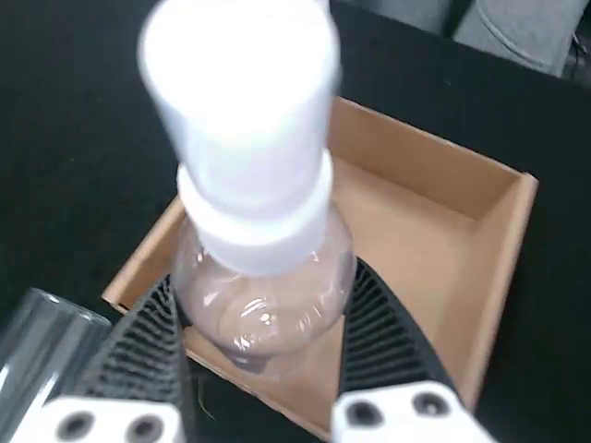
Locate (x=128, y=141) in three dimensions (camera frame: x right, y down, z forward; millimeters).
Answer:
(-111, -52, 290)

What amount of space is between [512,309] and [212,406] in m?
0.17

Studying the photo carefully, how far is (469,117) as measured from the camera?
0.959 ft

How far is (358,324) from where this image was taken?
0.10m

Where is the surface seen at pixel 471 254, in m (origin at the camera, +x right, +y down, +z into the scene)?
(0.099, 0.021, 0.231)

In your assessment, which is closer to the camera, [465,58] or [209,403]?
[209,403]

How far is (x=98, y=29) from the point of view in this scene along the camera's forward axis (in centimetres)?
34.0

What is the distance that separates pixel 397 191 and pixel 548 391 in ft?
0.44

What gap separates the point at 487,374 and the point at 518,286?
0.178 ft

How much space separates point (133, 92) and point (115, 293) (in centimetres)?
17.9

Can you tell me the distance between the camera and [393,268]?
0.24m

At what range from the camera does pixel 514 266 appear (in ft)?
0.80

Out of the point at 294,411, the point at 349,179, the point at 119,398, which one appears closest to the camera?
the point at 119,398

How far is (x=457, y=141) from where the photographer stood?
283 mm

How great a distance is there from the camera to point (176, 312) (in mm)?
108

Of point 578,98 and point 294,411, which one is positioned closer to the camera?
point 294,411

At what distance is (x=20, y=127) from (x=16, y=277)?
114 millimetres

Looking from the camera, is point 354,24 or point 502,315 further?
point 354,24

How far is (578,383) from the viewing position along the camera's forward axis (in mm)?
217

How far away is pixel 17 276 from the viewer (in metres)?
0.25

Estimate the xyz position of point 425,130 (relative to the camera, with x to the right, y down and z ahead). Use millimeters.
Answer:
(92, -59, 288)

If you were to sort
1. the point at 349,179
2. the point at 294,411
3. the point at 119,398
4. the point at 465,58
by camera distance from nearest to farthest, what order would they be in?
the point at 119,398, the point at 294,411, the point at 349,179, the point at 465,58
